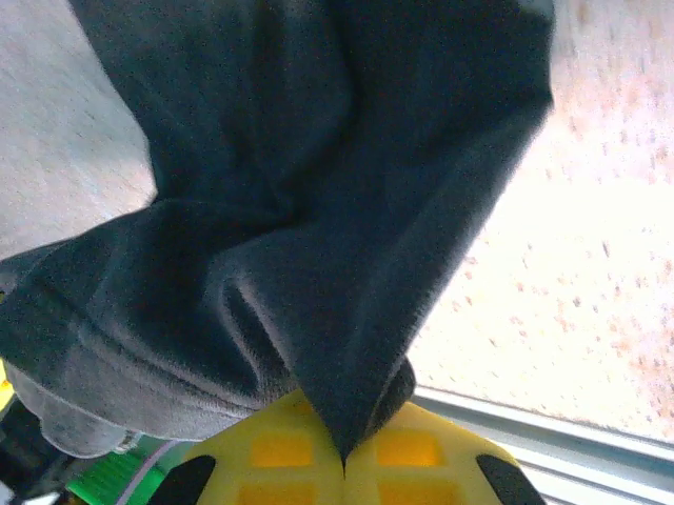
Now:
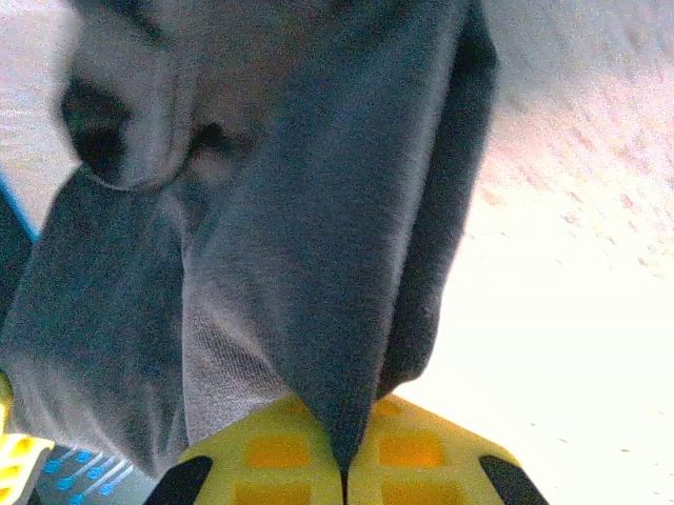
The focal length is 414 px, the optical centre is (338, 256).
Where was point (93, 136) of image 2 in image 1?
out of view
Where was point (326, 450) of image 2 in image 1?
on the gripper
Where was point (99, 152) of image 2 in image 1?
out of view
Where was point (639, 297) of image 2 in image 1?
out of view
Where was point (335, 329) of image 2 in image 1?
moved
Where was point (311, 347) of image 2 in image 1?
moved
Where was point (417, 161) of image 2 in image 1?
moved
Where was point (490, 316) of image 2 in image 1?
out of view
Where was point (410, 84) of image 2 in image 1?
moved
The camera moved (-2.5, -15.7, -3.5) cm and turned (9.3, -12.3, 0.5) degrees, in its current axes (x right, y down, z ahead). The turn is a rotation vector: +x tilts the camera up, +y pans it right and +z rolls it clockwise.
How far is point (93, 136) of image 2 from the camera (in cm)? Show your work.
Same point in image 1: out of view, so can't triangulate
Depth ≈ 20.7 cm
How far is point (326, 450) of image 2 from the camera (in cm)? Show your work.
Same point in image 1: it moves with the camera, so can't triangulate
Depth ≈ 6.5 cm
